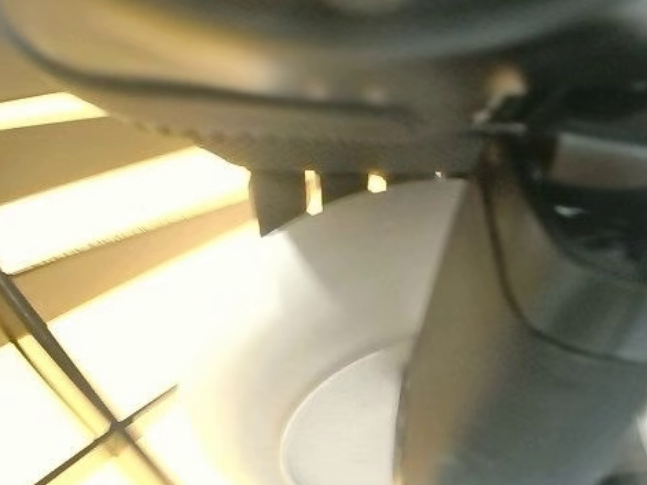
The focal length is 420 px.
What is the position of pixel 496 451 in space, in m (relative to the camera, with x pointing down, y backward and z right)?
(0.039, -0.070, 0.032)

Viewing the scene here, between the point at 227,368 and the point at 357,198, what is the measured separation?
0.054m

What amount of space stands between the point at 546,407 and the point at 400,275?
1.65 inches

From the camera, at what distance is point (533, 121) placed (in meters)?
0.056

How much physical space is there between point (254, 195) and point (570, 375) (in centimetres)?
8.9

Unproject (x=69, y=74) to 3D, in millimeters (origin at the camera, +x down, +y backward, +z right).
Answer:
(-22, -65, -34)

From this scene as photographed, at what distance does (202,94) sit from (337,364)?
0.210 feet

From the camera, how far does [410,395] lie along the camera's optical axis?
0.088 m

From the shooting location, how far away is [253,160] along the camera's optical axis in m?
0.087

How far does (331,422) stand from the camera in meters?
0.104

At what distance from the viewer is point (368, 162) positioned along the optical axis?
0.256 feet

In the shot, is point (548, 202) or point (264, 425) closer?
point (548, 202)

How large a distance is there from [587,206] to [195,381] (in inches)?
3.98

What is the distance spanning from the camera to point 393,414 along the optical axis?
98 millimetres

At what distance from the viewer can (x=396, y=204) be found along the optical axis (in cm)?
9.8

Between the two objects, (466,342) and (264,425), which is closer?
(466,342)

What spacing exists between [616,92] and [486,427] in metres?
0.055

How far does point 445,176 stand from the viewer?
0.286ft

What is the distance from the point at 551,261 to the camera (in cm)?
4.7

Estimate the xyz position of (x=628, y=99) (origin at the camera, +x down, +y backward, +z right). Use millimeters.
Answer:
(-17, -46, 35)
